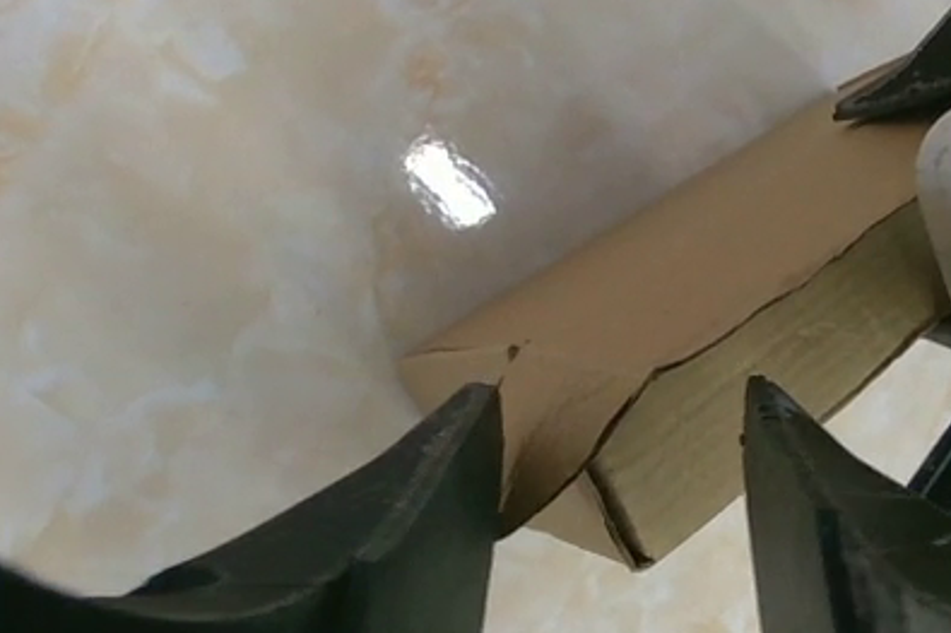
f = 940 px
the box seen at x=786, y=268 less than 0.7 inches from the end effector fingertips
no
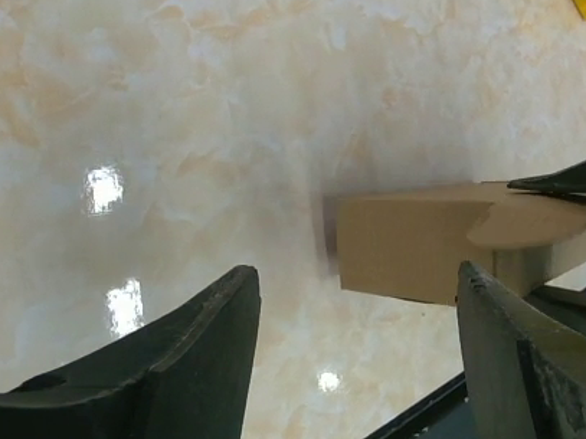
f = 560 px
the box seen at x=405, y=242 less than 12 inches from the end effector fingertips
yes
